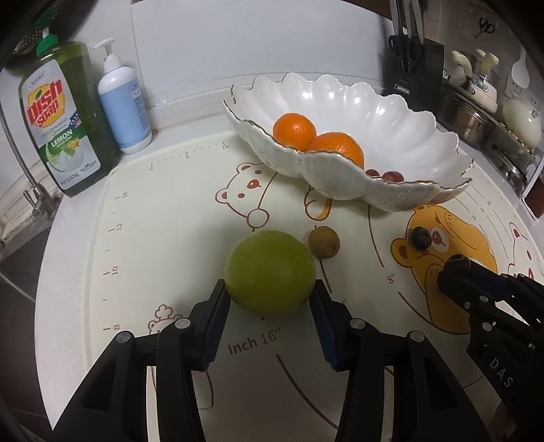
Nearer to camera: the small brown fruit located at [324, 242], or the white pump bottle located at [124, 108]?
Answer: Should be the small brown fruit.
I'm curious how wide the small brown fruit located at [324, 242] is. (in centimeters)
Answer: Just about 2.3 centimeters.
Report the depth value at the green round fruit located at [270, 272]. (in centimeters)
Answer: Around 9.0 centimeters.
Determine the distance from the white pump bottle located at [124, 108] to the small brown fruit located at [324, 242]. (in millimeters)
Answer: approx 293 millimeters
